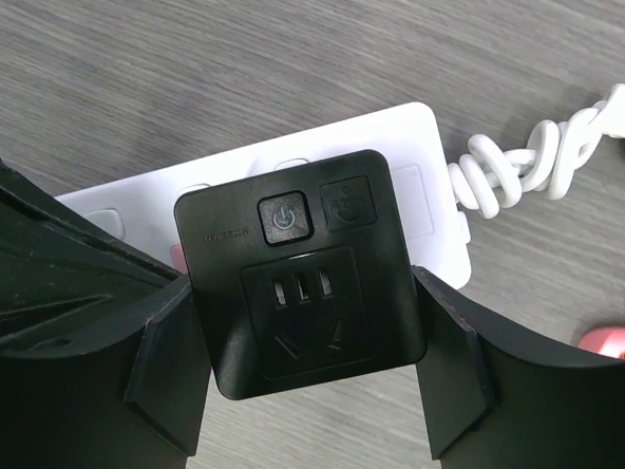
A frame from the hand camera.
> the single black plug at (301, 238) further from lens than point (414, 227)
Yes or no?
no
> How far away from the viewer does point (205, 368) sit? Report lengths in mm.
123 mm
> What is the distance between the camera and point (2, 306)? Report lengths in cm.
12.5 cm
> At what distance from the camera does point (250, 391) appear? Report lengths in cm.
11.2 cm
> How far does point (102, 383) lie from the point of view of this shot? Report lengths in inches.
2.7 in
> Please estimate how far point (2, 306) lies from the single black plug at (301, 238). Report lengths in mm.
94 mm
